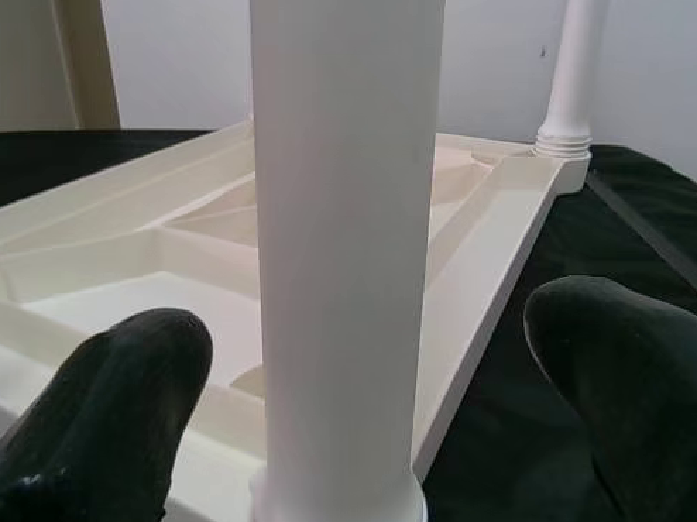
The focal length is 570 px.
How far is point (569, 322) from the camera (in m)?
0.09
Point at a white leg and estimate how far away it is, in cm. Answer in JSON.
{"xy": [346, 3], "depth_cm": 8.0}
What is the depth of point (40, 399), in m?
0.07
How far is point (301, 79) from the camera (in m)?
0.09
